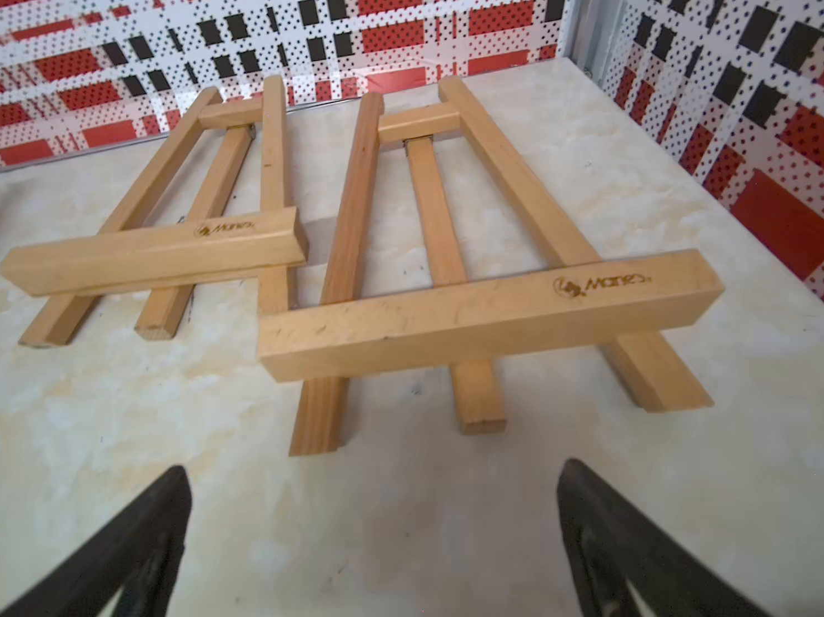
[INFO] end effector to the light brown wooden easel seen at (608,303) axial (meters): 0.067
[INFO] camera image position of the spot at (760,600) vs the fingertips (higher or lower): lower
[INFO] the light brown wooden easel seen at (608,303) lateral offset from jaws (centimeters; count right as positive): +9.5
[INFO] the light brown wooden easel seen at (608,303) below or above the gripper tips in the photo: above
